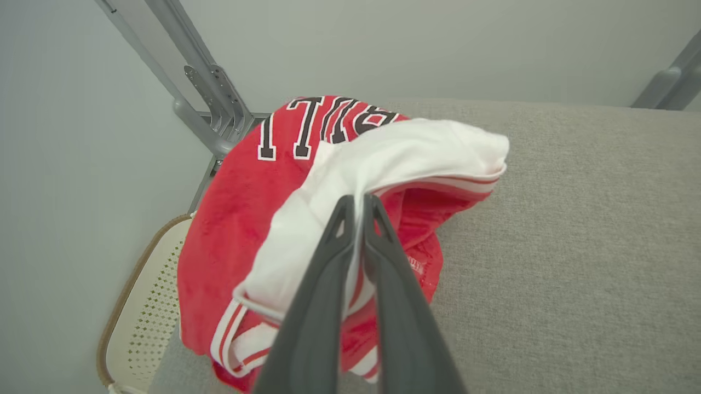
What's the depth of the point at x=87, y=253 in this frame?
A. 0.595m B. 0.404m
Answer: B
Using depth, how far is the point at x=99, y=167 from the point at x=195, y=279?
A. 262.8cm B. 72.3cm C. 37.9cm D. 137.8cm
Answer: C
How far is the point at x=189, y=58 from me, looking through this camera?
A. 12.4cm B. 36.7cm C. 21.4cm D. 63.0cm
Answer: D
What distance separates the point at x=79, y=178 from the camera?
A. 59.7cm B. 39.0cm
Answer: B
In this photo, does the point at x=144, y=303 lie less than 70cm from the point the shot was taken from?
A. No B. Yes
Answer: B
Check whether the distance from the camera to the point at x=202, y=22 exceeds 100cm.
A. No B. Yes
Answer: A
